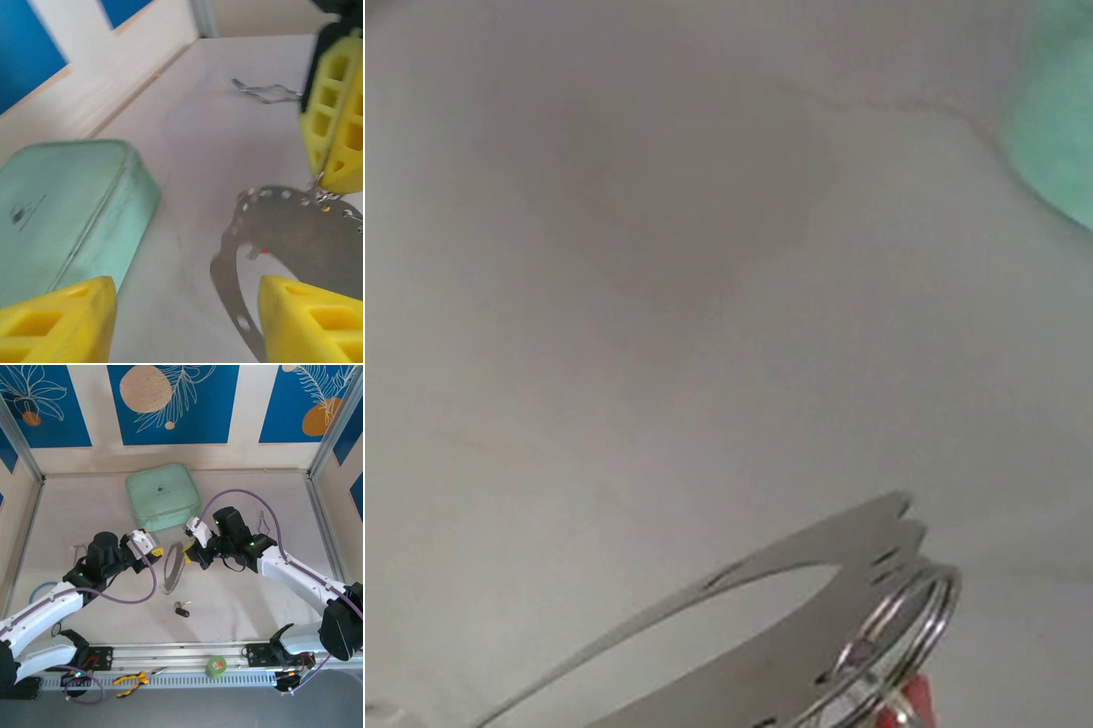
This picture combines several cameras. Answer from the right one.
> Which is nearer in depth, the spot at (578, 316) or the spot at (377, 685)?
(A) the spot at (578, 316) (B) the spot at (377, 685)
(B)
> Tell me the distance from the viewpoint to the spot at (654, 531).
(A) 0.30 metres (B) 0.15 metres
(A)
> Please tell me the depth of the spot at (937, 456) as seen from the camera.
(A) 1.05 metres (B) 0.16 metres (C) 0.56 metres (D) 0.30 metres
(D)
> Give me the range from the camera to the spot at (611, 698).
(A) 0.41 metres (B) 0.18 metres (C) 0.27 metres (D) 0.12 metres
(C)
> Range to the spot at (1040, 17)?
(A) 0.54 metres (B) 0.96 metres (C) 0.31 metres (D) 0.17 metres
(C)
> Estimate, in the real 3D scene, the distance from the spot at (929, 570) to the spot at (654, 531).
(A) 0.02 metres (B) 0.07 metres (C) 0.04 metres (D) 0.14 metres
(B)
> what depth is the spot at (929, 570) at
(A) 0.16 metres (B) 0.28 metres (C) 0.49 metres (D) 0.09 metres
(B)
